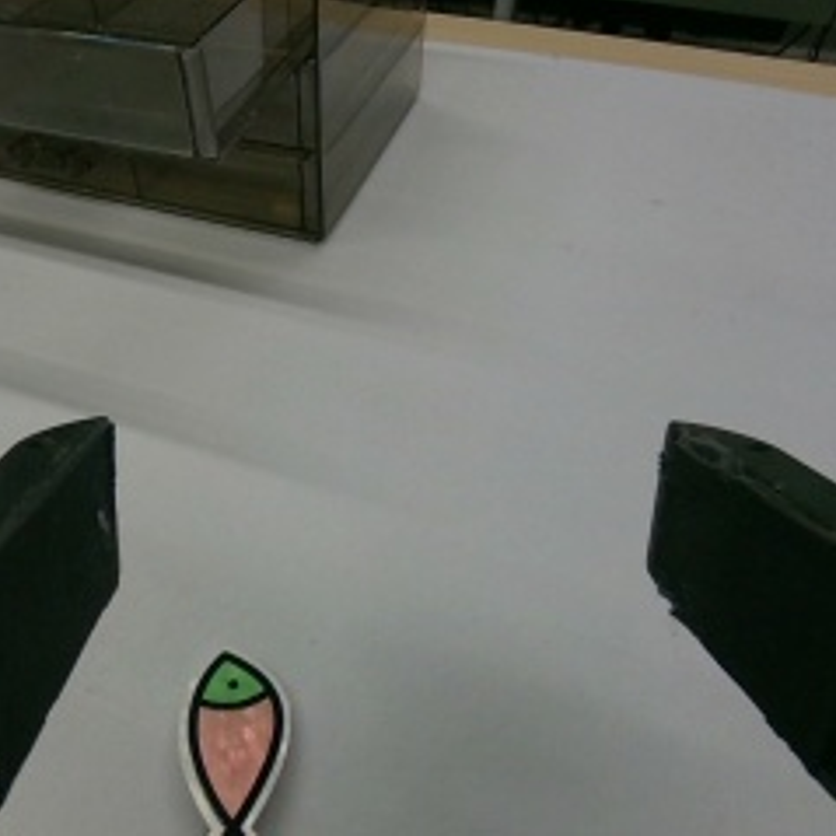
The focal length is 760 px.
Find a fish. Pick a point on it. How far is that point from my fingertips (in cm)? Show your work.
Where the fingertips would meet: pixel (377, 460), depth: about 11.2 cm
Fish: pixel (232, 739), depth: about 16.3 cm
Ahead = object depth - fingertip depth = 16.3 - 11.2 = 5.1 cm
Right of the fingertips: about -2.7 cm
Down from the fingertips: about 6.3 cm
Straight-line distance = sqrt(ahead^2 + right^2 + down^2) = sqrt(5.1^2 + (-2.7)^2 + 6.3^2) = 8.5 cm
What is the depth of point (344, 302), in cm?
27.0
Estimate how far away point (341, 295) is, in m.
0.272
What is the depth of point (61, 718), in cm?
17.5
